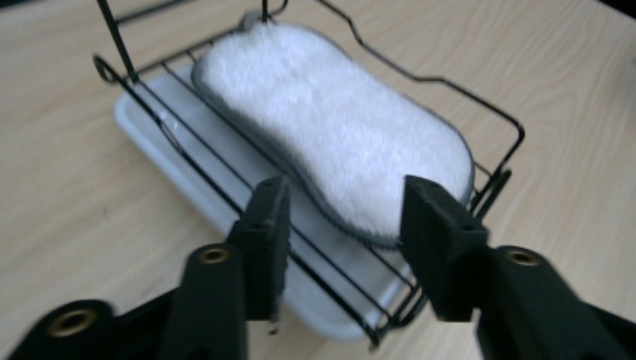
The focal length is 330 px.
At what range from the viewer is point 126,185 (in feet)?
0.62

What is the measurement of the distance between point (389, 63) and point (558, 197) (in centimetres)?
16.5

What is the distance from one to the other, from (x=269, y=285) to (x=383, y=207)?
8.2 cm

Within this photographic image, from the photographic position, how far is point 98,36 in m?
0.25

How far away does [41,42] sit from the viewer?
23.8cm

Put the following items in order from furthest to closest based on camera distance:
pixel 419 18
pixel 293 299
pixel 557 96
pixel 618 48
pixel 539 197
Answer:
pixel 618 48 > pixel 419 18 > pixel 557 96 > pixel 539 197 > pixel 293 299

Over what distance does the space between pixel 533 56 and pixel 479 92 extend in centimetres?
10.2

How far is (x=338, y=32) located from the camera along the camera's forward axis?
0.985ft

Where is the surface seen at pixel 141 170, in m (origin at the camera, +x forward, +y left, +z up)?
(0.195, 0.106, 0.006)

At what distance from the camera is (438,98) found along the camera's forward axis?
0.27 metres

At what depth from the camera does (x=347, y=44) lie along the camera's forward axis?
0.29 metres

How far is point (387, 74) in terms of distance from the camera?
0.911ft

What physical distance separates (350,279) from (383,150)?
6.6 cm

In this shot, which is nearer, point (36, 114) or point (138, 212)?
point (138, 212)

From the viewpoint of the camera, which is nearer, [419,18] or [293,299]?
[293,299]

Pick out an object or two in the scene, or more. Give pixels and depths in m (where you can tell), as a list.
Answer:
- sponge (338, 119): 0.167 m
- wire rack (480, 113)
- pale tray (150, 135): 0.180 m

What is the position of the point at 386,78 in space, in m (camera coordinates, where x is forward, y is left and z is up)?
(0.274, -0.057, 0.086)

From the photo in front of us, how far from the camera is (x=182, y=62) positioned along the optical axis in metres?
0.25
